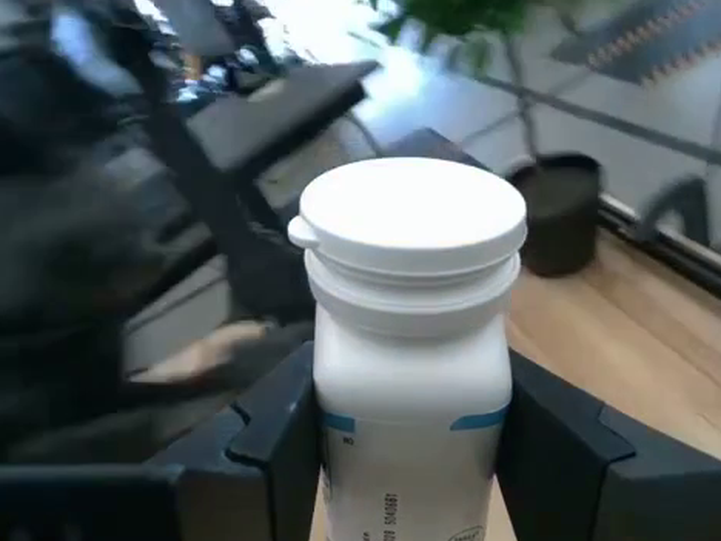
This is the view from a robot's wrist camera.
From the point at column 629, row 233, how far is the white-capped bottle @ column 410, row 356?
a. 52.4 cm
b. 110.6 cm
a
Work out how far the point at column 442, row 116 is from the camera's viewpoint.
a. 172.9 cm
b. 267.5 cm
b
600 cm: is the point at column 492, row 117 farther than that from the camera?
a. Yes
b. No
b
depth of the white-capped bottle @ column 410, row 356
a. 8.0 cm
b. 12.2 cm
a
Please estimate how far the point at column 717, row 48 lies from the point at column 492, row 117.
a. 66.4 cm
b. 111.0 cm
b
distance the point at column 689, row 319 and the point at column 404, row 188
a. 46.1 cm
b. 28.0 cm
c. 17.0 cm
a
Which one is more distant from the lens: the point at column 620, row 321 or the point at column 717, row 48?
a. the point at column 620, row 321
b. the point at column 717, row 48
b
